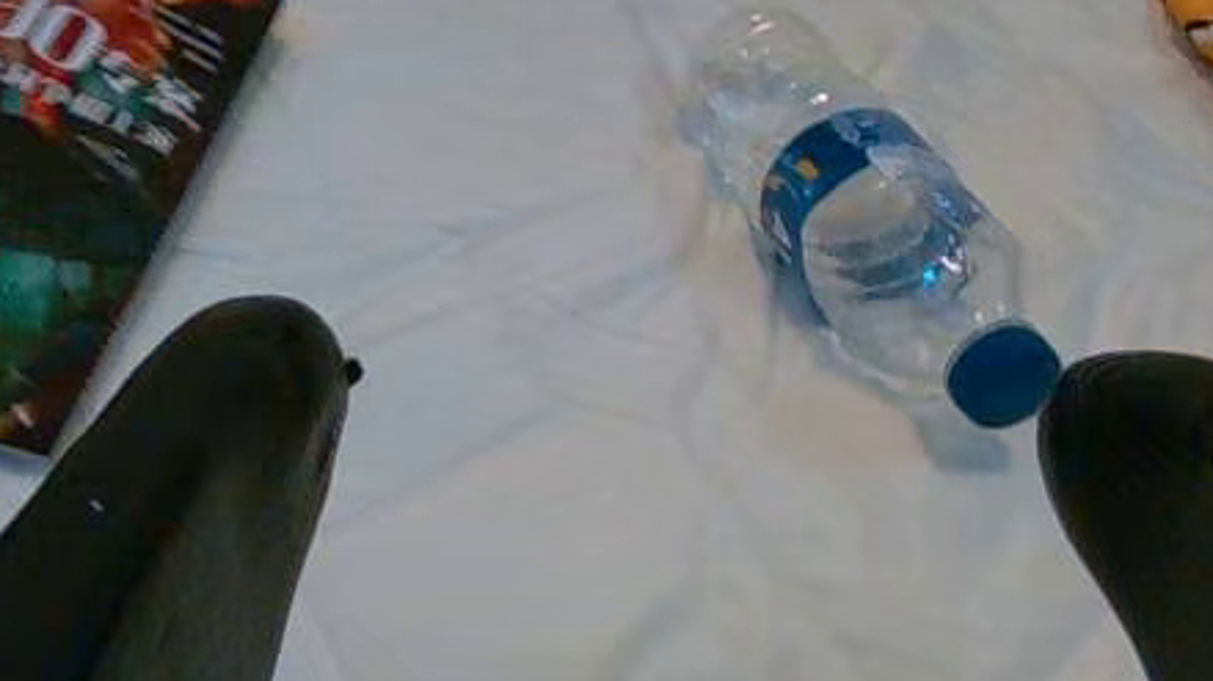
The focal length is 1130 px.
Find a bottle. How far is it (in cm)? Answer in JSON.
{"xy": [864, 216], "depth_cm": 34.9}
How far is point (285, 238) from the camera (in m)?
0.350
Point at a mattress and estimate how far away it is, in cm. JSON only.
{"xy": [685, 657], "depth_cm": 28.4}
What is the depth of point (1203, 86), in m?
0.552
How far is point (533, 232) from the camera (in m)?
0.372
